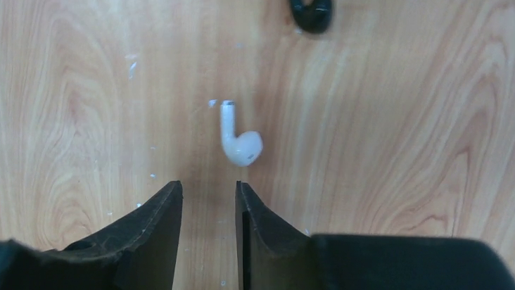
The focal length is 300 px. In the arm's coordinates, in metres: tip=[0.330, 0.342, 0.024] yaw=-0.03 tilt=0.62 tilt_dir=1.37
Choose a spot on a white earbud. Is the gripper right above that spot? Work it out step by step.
White earbud: at (241, 146)
Going straight down, the gripper lands at: (204, 184)
Error right in the picture ≈ 0.017 m
Error up in the picture ≈ 0.022 m
Picture right, in the arm's axes = (cos(yaw), sin(yaw)) = (cos(-0.03), sin(-0.03)) = (1.000, -0.030)
Picture up, in the arm's axes = (-sin(yaw), cos(yaw)) = (0.030, 1.000)
Move = error right × picture right + error up × picture up = 0.017 × (1.000, -0.030) + 0.022 × (0.030, 1.000) = (0.018, 0.021) m
New position = tip + move = (0.330, 0.342) + (0.018, 0.021) = (0.348, 0.363) m
Distance to move = √(0.018² + 0.021²) = 0.028 m
Lined up (within 0.02 m)? 0.028 ≥ 0.02, so no
